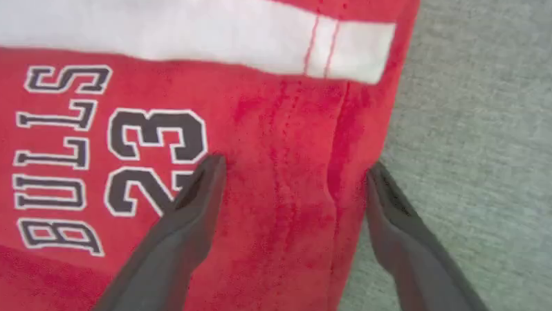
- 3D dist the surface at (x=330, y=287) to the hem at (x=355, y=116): 5.6 centimeters.
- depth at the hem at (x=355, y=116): 9.8 centimeters.
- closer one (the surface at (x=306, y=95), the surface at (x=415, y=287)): The surface at (x=415, y=287).
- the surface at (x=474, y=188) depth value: 9.4 centimeters.
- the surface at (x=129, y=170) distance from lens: 11.2 centimeters.
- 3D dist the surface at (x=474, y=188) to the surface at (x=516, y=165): 1.2 centimeters.
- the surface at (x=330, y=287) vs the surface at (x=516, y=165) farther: The surface at (x=330, y=287).
